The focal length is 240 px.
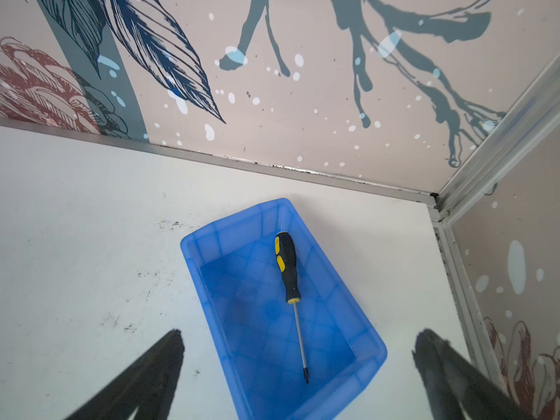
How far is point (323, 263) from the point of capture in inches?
10.14

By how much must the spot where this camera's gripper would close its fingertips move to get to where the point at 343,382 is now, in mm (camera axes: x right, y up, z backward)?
(47, -88, -103)

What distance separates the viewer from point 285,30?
0.296 meters

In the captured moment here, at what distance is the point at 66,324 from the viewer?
0.873ft

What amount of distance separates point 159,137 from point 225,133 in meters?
0.124

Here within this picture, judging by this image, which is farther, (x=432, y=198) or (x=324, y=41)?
(x=432, y=198)

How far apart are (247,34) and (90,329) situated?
0.366 metres

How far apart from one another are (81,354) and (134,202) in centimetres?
17.7

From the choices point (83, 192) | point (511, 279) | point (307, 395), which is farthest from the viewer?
point (83, 192)

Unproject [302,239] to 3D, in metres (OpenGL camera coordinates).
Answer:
(0.029, -0.033, -0.285)

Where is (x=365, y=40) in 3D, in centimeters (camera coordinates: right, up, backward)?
(10.8, 19.9, -28.3)

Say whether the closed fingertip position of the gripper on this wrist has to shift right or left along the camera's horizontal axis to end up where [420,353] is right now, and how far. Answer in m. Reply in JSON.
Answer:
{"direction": "right", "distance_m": 0.047}

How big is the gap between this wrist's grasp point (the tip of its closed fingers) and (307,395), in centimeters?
18.8

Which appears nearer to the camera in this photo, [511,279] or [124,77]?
[511,279]

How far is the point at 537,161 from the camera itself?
280 millimetres

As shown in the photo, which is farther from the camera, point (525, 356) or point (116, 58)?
point (116, 58)

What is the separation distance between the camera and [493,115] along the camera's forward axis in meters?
0.309

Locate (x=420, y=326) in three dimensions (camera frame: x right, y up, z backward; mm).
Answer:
(175, -136, -279)

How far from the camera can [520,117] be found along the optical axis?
11.29 inches

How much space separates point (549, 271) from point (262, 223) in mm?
349

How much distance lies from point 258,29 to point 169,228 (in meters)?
0.271

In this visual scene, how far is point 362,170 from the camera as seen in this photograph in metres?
0.428

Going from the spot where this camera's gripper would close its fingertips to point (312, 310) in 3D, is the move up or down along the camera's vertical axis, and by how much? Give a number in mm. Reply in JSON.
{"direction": "down", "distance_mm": 63}

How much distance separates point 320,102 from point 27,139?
465mm

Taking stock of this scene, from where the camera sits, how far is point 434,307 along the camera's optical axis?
0.967 ft

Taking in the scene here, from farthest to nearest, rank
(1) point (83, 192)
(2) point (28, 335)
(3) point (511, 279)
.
(1) point (83, 192) > (3) point (511, 279) > (2) point (28, 335)

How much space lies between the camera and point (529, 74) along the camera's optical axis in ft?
0.868
